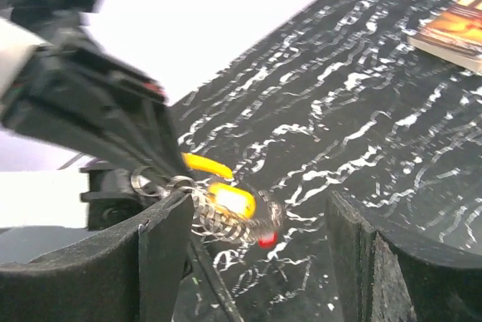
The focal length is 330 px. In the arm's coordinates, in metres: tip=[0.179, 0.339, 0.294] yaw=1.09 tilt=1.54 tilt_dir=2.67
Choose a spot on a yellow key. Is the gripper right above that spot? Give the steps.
Yellow key: pixel (232, 199)
Where the gripper would land: (346, 315)
Error right in the image: about -0.046 m
Error up in the image: about 0.047 m
Image right, in the arm's axes = (cos(yaw), sin(yaw)) = (cos(1.09), sin(1.09)) = (0.462, 0.887)
Image up, in the arm's axes = (-sin(yaw), cos(yaw)) = (-0.887, 0.462)
Move = error right * image right + error up * image up = -0.046 * (0.462, 0.887) + 0.047 * (-0.887, 0.462) = (-0.063, -0.019) m
New position = tip + move = (0.179, 0.339) + (-0.063, -0.019) = (0.116, 0.320) m
Length of the move = sqrt((-0.063)^2 + (-0.019)^2) = 0.066 m
Lined up (within 0.02 m)? 0.066 >= 0.02, so no
